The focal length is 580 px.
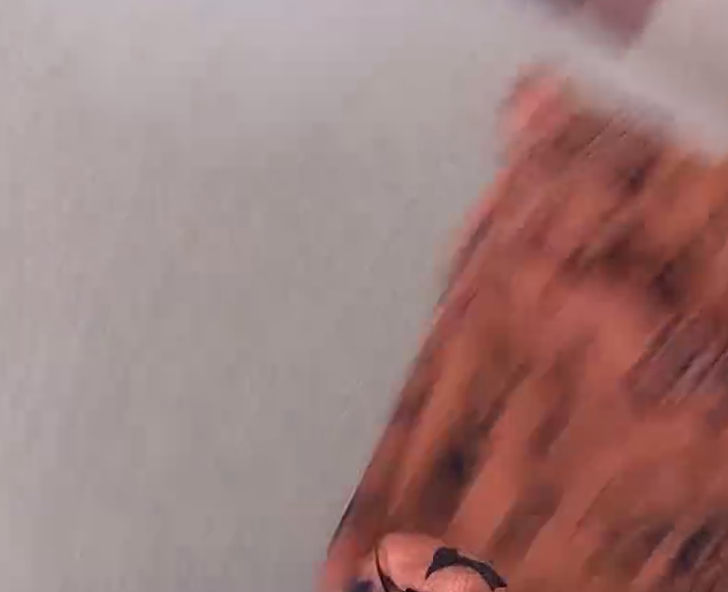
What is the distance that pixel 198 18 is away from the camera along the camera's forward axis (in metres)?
0.37

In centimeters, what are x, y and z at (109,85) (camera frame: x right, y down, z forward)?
(-15.2, -13.2, 31.1)

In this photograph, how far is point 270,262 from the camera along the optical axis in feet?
0.84

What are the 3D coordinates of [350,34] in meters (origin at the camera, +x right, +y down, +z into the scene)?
(-0.015, -0.189, 0.391)

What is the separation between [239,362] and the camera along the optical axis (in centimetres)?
22.9

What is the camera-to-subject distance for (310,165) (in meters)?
0.30

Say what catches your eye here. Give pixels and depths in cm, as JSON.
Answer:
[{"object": "round white table", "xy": [69, 276], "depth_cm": 23.5}]

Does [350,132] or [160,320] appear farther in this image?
[350,132]

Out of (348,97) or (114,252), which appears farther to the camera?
(348,97)

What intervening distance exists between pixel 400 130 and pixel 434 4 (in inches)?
8.66

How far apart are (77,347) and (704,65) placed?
2.485ft

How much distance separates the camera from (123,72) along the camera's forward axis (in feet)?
1.05

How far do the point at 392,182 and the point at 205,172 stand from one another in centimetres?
9.5

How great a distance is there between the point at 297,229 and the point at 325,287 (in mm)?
34

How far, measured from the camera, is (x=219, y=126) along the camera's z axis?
301 millimetres

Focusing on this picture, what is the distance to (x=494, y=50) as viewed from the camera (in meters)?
0.45

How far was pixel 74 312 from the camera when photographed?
0.23 m

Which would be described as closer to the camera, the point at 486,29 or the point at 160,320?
the point at 160,320
